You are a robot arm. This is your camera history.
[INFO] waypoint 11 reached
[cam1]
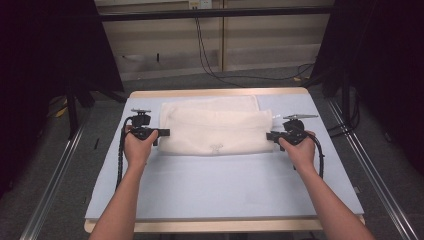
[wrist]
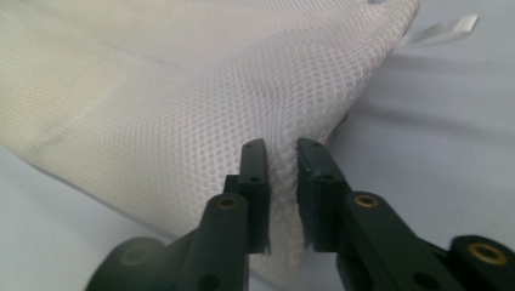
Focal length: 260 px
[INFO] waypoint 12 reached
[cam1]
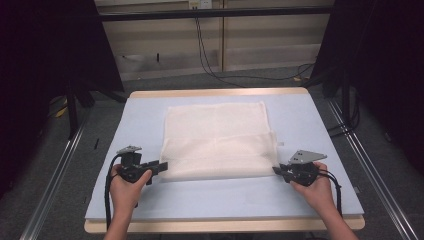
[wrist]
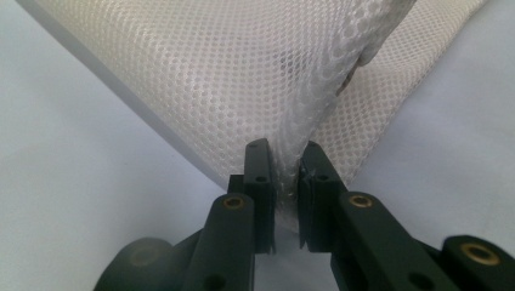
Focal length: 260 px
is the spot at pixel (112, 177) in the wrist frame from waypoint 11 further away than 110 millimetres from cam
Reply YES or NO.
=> YES
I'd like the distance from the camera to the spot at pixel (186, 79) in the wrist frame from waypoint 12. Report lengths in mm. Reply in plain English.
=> The depth at the spot at pixel (186, 79) in the wrist frame from waypoint 12 is 123 millimetres.
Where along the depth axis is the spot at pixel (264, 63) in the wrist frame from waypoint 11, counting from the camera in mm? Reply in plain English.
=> Looking through the camera, the spot at pixel (264, 63) in the wrist frame from waypoint 11 is about 172 millimetres away.
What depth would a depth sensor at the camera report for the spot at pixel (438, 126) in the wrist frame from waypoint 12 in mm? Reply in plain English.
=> The z-distance from the camera to the spot at pixel (438, 126) in the wrist frame from waypoint 12 is 149 millimetres.
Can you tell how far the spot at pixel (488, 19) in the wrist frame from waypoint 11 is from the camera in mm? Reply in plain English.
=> The range from the camera to the spot at pixel (488, 19) in the wrist frame from waypoint 11 is 177 millimetres.
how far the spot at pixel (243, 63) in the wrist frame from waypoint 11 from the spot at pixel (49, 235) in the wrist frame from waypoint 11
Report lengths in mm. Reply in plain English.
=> The spot at pixel (243, 63) in the wrist frame from waypoint 11 and the spot at pixel (49, 235) in the wrist frame from waypoint 11 are 160 millimetres apart.
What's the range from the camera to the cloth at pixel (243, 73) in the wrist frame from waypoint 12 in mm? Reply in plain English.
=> The camera sees the cloth at pixel (243, 73) in the wrist frame from waypoint 12 at a depth of 144 millimetres.
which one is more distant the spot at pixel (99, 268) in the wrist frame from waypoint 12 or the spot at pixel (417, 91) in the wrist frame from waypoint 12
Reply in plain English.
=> Seen from the camera, of the spot at pixel (99, 268) in the wrist frame from waypoint 12 and the spot at pixel (417, 91) in the wrist frame from waypoint 12 the further one is the spot at pixel (417, 91) in the wrist frame from waypoint 12.
